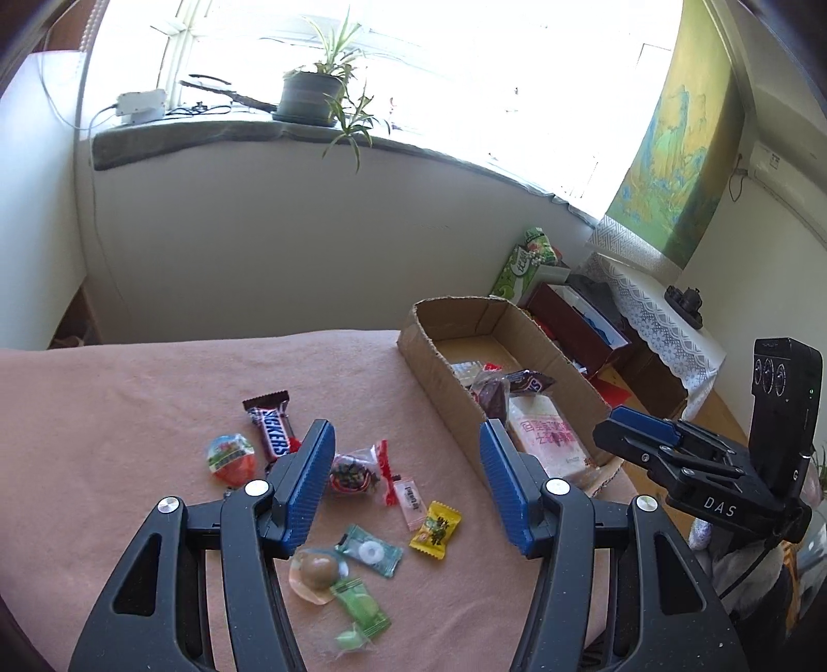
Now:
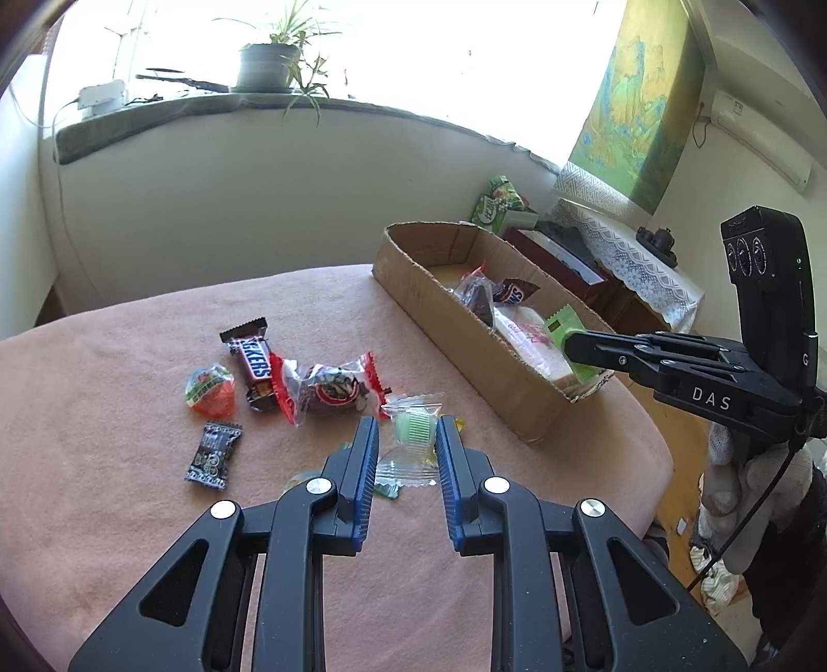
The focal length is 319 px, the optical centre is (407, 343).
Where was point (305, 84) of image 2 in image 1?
[347, 124]
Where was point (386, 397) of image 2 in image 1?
[395, 484]
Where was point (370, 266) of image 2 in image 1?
[396, 335]
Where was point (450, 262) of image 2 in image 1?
[476, 334]
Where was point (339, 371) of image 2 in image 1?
[353, 461]
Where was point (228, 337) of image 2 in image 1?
[251, 406]
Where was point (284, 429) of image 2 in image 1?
hidden
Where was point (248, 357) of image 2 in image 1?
[269, 433]
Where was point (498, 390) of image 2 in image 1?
hidden
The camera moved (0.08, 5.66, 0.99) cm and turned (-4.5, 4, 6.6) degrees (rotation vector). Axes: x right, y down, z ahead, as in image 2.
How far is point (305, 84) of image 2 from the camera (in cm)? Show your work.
Same point in image 1: (347, 124)
Lens distortion: too large to triangulate
Depth: about 37.1 cm
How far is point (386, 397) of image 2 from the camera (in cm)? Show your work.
Same point in image 1: (395, 484)
Lens distortion: too large to triangulate
Depth: about 24.2 cm
